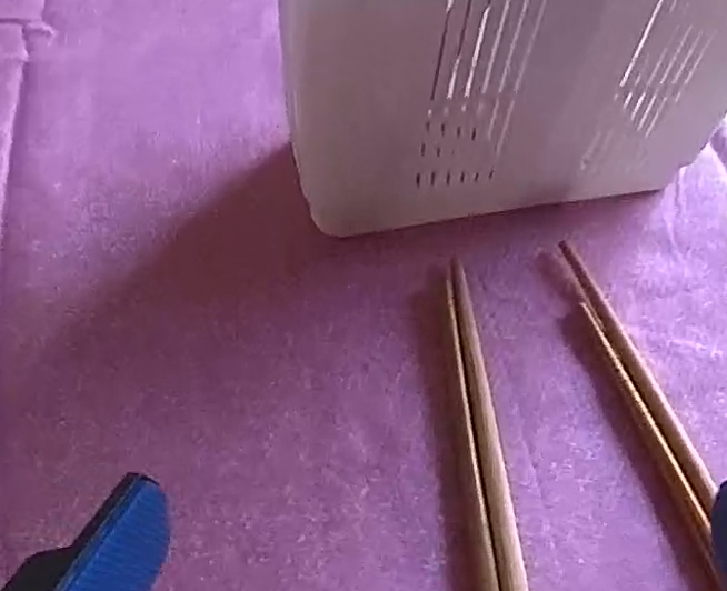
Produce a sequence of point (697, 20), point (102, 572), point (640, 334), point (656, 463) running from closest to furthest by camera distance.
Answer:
point (102, 572) < point (697, 20) < point (656, 463) < point (640, 334)

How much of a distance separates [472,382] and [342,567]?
0.063 metres

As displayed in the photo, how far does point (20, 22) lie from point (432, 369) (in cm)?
24.0

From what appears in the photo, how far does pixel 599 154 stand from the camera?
0.195 meters

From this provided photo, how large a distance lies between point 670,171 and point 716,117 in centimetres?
2.9

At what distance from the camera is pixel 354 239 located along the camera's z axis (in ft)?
0.698

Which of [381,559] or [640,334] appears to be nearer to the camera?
[381,559]

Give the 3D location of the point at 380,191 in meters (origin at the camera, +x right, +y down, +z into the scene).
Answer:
(0.005, -0.029, 0.193)

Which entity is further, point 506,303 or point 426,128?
point 506,303

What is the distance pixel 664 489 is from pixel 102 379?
0.164 meters

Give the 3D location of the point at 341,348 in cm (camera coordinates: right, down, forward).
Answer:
(-0.6, 1.5, 19.5)

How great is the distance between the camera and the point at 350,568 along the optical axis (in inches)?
6.48

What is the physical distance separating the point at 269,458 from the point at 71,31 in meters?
0.204

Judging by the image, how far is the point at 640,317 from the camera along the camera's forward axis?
20.3 cm

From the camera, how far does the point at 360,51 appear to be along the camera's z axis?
0.470 ft

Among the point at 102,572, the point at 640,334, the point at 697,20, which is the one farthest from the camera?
the point at 640,334

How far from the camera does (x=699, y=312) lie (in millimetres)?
204

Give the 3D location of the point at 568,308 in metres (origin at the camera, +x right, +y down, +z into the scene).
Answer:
(0.063, 0.004, 0.204)

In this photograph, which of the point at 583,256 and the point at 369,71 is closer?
the point at 369,71

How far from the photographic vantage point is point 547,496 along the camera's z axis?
0.573 feet

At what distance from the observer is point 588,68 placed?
15.9 centimetres

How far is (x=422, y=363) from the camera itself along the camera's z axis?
19.3 centimetres

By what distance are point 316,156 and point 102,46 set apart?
0.142 meters
